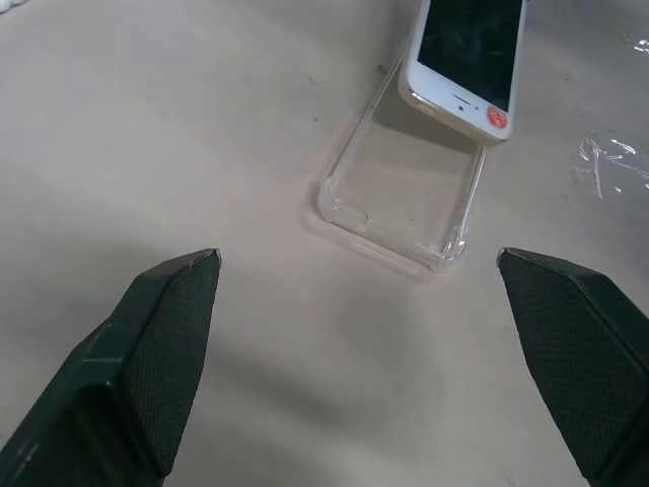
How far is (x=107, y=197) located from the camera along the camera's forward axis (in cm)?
13.7

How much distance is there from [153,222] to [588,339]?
126 mm

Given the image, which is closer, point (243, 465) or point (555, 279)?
point (555, 279)

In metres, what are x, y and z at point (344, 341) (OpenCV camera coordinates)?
(0.006, 0.031, 0.130)

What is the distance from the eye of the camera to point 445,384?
0.417ft

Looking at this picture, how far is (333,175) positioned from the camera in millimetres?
163

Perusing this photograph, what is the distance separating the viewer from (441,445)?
4.64 inches

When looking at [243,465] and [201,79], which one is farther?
[201,79]

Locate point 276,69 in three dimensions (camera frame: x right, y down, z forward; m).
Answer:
(-0.022, -0.081, 0.184)

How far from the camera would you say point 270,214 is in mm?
149

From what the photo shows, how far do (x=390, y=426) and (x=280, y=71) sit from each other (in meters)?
0.155

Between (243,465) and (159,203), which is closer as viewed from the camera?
(243,465)

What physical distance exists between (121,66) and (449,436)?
0.618 feet

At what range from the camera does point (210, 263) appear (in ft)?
0.315

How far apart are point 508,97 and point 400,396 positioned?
13.4cm

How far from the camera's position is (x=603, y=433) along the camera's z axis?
2.52 inches

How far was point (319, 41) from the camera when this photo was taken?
198mm

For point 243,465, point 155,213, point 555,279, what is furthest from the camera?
point 155,213

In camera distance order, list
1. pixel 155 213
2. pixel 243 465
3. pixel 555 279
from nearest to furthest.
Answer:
pixel 555 279
pixel 243 465
pixel 155 213

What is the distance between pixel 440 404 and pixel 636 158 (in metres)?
0.169

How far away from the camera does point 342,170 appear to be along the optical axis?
164 mm

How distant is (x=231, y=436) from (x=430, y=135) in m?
0.147

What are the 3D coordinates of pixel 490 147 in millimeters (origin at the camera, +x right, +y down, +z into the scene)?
(77, -45, 185)
